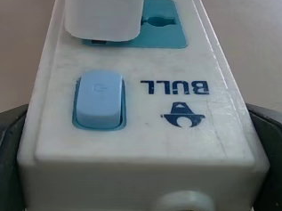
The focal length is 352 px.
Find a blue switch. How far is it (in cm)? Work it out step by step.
Location: (98, 101)
Opposite edges: (75, 100), (124, 100)
Span in the image = 124 - 75 = 49 px
True span ≈ 1.2 cm
Distance from the camera = focal length * true span / span in the image = 352 * 1.2 / 49 = 8.6 cm
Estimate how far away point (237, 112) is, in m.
0.088
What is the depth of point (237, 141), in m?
0.081
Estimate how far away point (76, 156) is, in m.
0.078
